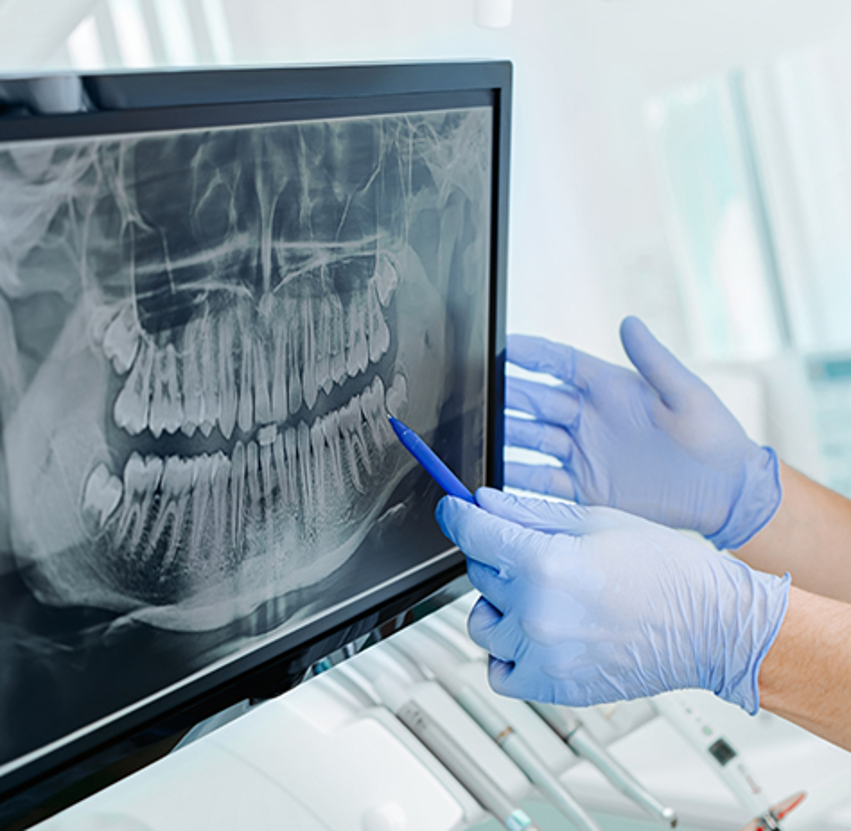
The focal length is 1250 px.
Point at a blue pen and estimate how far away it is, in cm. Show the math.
Location: (429, 462)
Opposite edges: (388, 413), (473, 503)
Apparent size = sqrt((473 - 388)^2 + (503 - 413)^2) = 124 px
True size ≈ 6.0 cm
Distance from the camera = focal length * true size / apparent size = 1250 * 6.0 / 124 = 60.5 cm
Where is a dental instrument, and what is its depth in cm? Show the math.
Location: (713, 749)
Opposite edges: (665, 695), (765, 810)
Apparent size = sqrt((765 - 665)^2 + (810 - 695)^2) = 152 px
True size ≈ 9.3 cm
Distance from the camera = focal length * true size / apparent size = 1250 * 9.3 / 152 = 76.5 cm
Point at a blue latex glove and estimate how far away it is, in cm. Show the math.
Location: (609, 603)
Opposite edges: (444, 532), (767, 647)
Apparent size = sqrt((767 - 444)^2 + (647 - 532)^2) = 343 px
True size ≈ 17.1 cm
Distance from the camera = focal length * true size / apparent size = 1250 * 17.1 / 343 = 62.3 cm
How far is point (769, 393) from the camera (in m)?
0.946
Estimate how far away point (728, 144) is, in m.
0.882
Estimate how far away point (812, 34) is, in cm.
84.6
